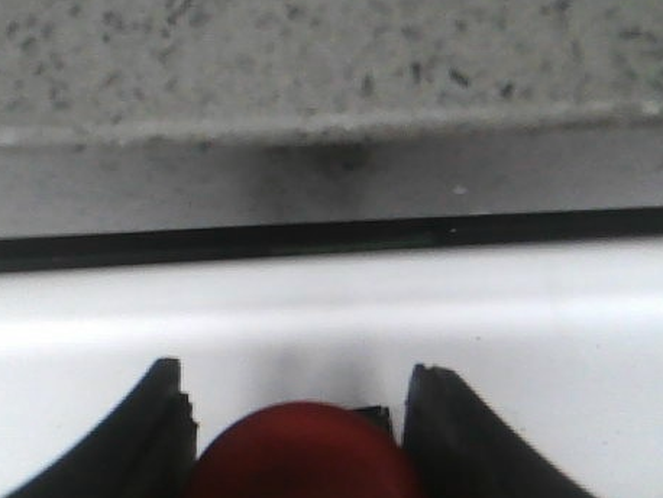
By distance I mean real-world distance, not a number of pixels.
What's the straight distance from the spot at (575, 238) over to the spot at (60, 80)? 140 millimeters
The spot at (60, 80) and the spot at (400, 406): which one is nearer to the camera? the spot at (60, 80)
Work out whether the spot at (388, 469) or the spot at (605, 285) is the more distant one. the spot at (605, 285)
